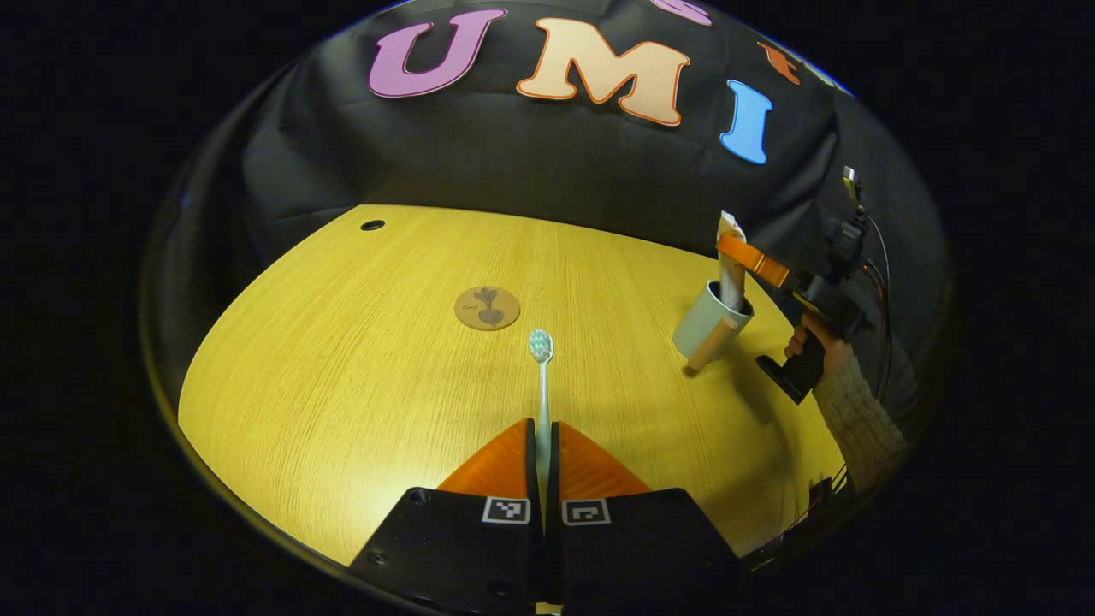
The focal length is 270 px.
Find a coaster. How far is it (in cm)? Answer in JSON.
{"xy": [488, 309], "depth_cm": 33.9}
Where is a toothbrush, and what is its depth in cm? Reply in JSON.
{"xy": [541, 347], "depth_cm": 16.8}
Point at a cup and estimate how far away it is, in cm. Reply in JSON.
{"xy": [705, 319], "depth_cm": 28.9}
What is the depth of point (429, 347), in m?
0.28
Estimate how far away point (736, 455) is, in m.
0.21
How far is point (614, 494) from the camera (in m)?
0.08
